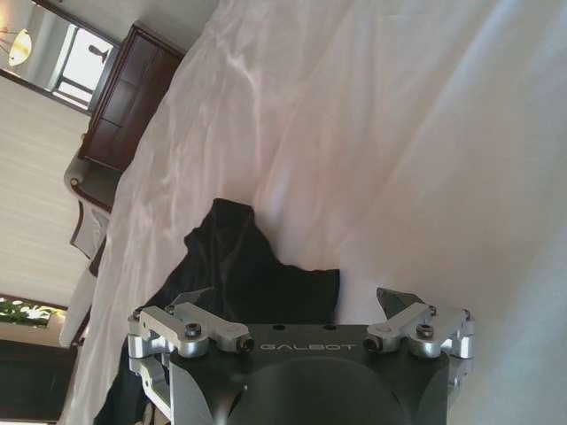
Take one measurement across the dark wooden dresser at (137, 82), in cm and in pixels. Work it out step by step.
True size ≈ 110.7 cm
Opposite edges: (99, 163), (159, 37)
Size in the image = sqrt((159 - 99)^2 + (163 - 37)^2) = 140 px
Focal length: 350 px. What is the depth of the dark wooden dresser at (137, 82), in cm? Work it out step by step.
Distance from the camera = focal length * true size / size in the image = 350 * 110.7 / 140 = 276.8 cm
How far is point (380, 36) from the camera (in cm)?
28.9
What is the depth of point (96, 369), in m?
0.684
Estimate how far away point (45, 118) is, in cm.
293.6
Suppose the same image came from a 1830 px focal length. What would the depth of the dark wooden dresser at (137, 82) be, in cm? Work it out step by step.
Distance from the camera = focal length * true size / size in the image = 1830 * 110.7 / 140 = 1447.0 cm
